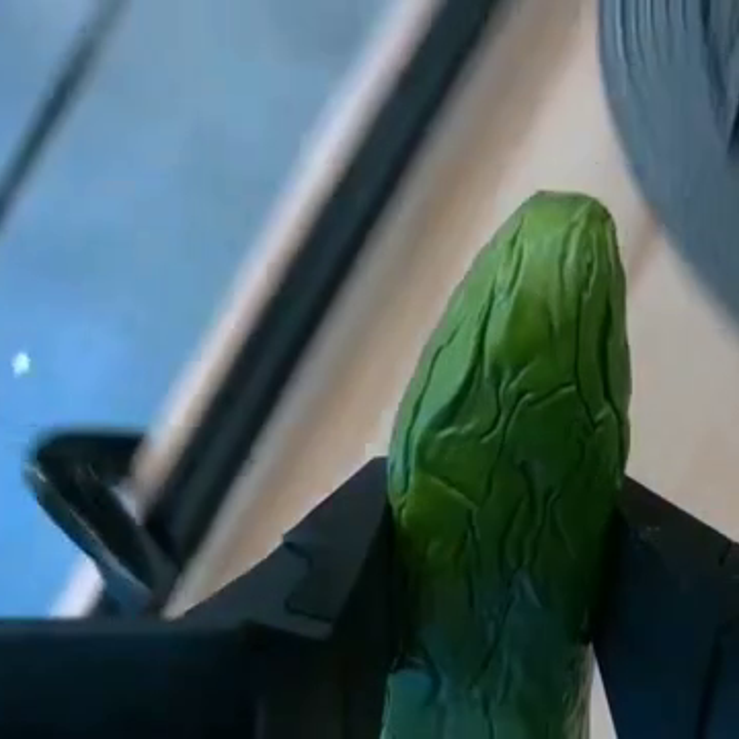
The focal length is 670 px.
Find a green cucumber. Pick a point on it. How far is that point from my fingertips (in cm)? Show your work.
Where the fingertips would meet: pixel (496, 492), depth: about 11.0 cm
Green cucumber: pixel (516, 452), depth: about 7.7 cm
Ahead = object depth - fingertip depth = 7.7 - 11.0 = -3.3 cm
Right of the fingertips: about -0.1 cm
Down from the fingertips: about -1.0 cm
Distance = sqrt(ahead^2 + right^2 + down^2) = sqrt((-3.3)^2 + (-0.1)^2 + (-1.0)^2) = 3.4 cm
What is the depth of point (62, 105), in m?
1.497
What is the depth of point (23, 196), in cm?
149.1
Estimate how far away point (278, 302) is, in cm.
24.4
